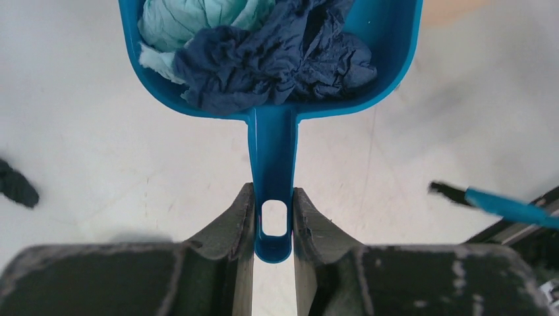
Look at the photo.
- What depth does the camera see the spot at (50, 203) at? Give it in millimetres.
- 380 millimeters from the camera.
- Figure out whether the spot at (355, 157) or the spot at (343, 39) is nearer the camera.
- Going with the spot at (343, 39).
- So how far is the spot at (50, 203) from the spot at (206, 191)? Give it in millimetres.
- The distance is about 210 millimeters.
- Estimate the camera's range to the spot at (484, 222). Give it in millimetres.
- Estimated at 422 millimeters.
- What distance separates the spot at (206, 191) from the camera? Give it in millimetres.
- It's roughly 393 millimeters from the lens.
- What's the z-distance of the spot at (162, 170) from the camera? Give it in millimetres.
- That's 388 millimeters.
